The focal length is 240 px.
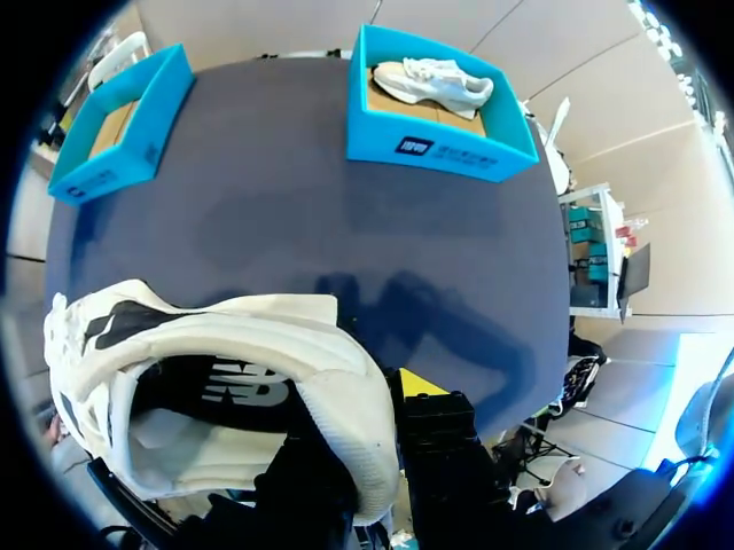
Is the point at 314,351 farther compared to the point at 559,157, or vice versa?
the point at 559,157

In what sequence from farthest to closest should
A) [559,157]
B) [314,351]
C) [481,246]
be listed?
[559,157] → [481,246] → [314,351]

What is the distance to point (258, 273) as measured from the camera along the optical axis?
354 mm

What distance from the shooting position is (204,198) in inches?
12.69

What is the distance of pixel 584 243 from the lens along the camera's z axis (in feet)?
3.76

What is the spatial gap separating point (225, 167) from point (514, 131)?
61.1 centimetres

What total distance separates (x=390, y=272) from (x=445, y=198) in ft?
0.64

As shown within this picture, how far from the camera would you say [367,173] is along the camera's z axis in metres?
0.41

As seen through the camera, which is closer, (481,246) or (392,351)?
(392,351)

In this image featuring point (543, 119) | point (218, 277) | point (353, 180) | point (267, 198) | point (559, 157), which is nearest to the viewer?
point (218, 277)

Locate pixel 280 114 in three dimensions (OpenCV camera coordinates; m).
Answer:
(-0.205, -0.334, 0.364)

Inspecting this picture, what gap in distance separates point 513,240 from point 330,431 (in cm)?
58.2

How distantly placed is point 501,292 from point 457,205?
218 mm

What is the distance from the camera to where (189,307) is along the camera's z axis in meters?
0.31

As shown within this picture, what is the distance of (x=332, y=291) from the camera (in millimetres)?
389

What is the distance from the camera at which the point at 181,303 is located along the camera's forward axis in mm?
306

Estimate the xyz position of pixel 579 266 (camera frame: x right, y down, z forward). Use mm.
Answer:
(1277, -100, 1189)

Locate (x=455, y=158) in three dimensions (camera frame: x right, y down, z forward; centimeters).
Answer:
(13.9, -23.6, 40.6)

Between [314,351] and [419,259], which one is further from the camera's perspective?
[419,259]

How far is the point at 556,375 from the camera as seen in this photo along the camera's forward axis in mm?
579

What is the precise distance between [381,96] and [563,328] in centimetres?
80.9

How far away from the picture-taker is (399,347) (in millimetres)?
421

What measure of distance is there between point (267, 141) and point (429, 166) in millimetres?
321
